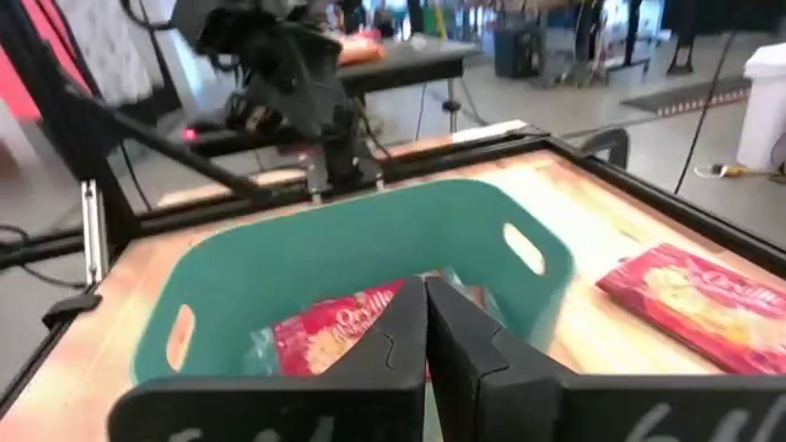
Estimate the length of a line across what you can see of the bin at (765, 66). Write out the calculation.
True size ≈ 59.9 cm
Edges: (758, 169), (770, 45)
Size in the image = √((770 - 758)² + (169 - 45)²) = 125 px
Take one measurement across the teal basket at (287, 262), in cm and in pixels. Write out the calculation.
True size ≈ 28.3 cm
Edges: (162, 293), (571, 258)
Size in the image = √((571 - 162)² + (293 - 258)²) = 410 px
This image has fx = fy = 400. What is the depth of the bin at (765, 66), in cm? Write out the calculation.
Depth = focal length · true size / size in the image = 400 · 59.9 / 125 = 191.7 cm
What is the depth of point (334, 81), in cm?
35.0
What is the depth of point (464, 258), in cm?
37.7
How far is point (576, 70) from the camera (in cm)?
408.7
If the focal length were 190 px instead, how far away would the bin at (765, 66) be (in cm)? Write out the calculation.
Depth = focal length · true size / size in the image = 190 · 59.9 / 125 = 91.0 cm
